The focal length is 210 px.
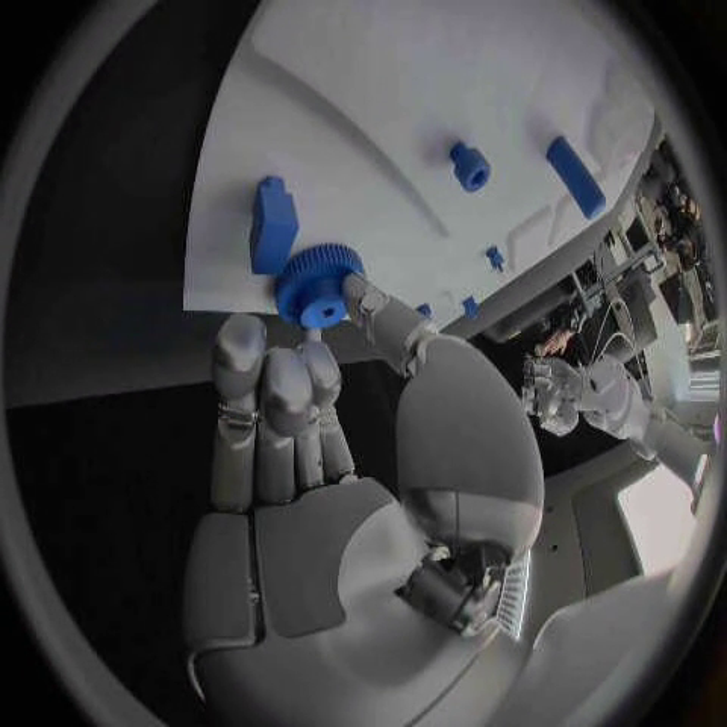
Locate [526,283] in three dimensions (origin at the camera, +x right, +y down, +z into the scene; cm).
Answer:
(38.3, -14.4, 35.8)

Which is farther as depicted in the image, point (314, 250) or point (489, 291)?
point (489, 291)

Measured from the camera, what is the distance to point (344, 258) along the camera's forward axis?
0.371ft

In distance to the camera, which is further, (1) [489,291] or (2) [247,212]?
(1) [489,291]

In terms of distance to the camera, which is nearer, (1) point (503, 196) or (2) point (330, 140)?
(2) point (330, 140)

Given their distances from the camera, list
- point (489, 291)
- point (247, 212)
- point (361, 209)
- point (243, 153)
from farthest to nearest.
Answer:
point (489, 291), point (361, 209), point (247, 212), point (243, 153)

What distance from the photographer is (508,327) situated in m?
1.280

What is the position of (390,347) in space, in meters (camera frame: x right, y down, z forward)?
(0.014, -0.005, 0.086)

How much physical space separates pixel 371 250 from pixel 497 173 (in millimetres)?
91

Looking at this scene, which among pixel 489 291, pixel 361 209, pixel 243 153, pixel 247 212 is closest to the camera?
pixel 243 153

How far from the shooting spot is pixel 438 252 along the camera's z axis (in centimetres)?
15.1

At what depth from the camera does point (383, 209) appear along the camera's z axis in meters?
0.099

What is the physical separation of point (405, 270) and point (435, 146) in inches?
3.72

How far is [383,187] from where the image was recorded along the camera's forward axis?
86 mm

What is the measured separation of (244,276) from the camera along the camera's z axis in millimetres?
105

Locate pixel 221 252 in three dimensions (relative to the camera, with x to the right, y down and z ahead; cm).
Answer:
(-6.9, -4.5, 8.5)

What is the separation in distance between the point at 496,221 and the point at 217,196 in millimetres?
189

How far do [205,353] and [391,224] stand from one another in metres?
0.187

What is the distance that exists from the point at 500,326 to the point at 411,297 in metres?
1.500

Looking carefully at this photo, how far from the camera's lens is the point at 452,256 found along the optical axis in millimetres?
163

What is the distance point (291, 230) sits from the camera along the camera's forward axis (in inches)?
2.38

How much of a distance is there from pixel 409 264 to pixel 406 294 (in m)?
0.046

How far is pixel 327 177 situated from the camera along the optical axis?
0.245 ft
